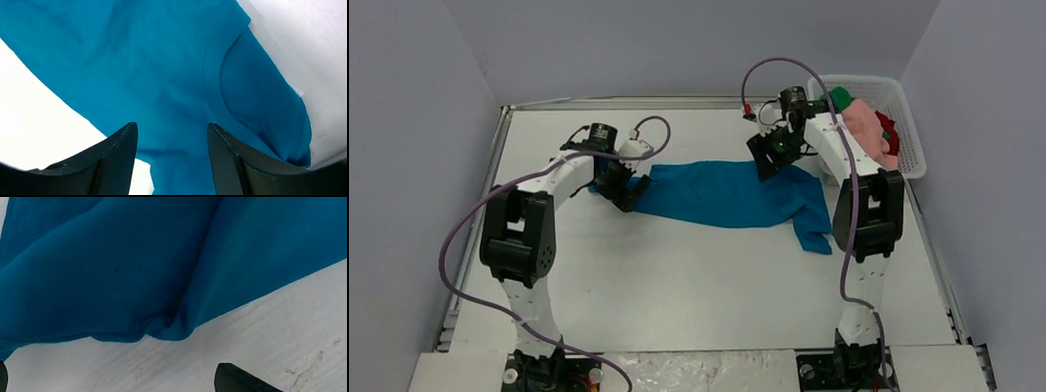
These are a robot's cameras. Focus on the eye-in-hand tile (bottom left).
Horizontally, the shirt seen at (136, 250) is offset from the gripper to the right.
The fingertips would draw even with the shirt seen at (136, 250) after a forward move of 25 mm.
